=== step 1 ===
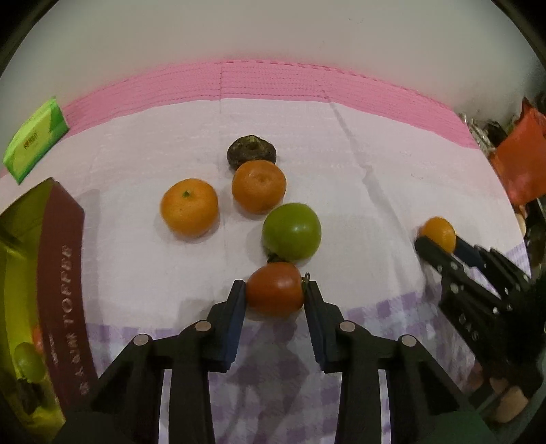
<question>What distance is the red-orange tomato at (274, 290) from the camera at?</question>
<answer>roughly 106 millimeters</answer>
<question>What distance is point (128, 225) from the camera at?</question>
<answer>roughly 137 millimeters</answer>
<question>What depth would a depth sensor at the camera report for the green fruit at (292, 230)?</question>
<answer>roughly 118 millimeters</answer>
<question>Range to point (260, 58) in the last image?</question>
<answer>roughly 293 millimeters</answer>
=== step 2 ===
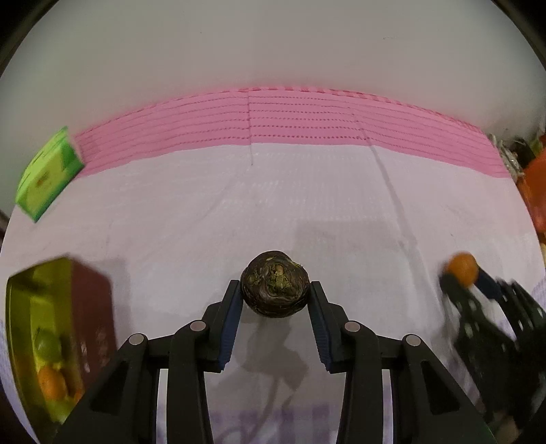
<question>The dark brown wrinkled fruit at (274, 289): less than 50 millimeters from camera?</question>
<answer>no</answer>
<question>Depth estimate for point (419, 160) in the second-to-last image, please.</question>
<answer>roughly 223 millimeters</answer>
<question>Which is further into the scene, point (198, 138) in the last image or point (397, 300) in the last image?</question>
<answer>point (198, 138) in the last image</answer>
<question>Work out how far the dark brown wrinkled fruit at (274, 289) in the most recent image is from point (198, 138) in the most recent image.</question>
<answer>roughly 202 millimeters</answer>
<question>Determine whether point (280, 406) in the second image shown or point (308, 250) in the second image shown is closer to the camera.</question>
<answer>point (280, 406) in the second image shown</answer>
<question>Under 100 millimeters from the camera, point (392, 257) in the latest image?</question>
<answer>no</answer>
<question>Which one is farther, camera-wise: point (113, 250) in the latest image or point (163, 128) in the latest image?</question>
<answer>point (163, 128) in the latest image</answer>
